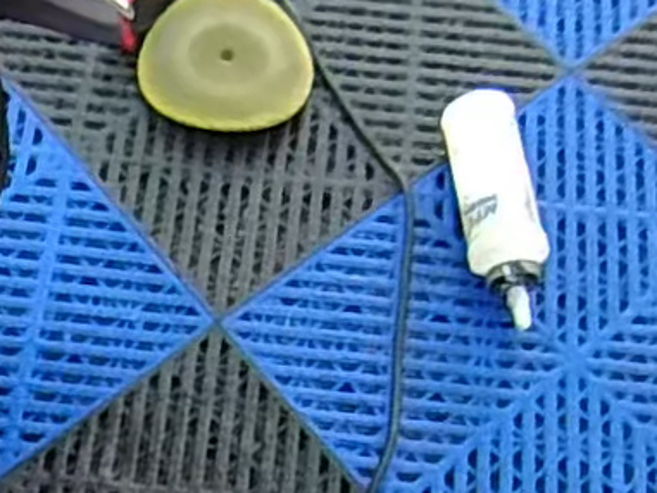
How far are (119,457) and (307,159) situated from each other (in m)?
0.289

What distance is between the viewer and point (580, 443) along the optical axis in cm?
80.6

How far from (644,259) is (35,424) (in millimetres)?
491

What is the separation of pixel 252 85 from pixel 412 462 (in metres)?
0.333

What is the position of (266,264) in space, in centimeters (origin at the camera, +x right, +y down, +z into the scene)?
(-5.0, 1.6, 86.2)

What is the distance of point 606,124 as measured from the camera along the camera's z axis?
92.1 centimetres

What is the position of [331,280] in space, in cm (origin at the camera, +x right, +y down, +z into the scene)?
(0.2, 2.8, 85.8)

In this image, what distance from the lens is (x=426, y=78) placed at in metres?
0.940

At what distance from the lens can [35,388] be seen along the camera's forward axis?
0.801 meters

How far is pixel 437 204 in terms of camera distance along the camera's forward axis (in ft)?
2.916

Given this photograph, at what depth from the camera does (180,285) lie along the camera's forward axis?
33.49 inches

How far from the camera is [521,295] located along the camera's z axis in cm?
81.7

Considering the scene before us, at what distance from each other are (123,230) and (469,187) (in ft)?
0.906

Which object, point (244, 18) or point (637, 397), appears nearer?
point (637, 397)

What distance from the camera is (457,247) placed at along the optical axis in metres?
0.871

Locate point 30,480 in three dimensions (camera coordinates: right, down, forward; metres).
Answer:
(-0.218, 0.171, 0.769)

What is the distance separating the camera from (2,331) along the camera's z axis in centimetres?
81.8

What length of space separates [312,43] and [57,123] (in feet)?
0.746

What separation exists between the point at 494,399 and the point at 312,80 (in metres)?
0.311
